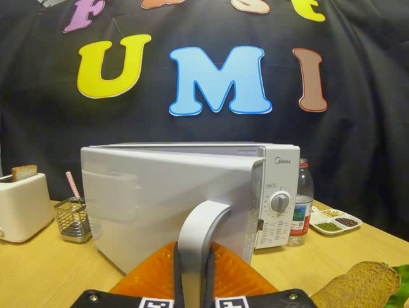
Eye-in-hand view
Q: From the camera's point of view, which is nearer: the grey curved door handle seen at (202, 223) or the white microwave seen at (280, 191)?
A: grey curved door handle
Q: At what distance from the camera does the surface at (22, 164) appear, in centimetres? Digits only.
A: 65.1
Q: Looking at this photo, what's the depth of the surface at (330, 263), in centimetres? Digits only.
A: 28.3
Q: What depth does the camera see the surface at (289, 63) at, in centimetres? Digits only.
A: 68.2
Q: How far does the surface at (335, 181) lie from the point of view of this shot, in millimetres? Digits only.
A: 714
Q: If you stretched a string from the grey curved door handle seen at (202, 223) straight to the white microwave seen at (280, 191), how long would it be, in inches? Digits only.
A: 10.7
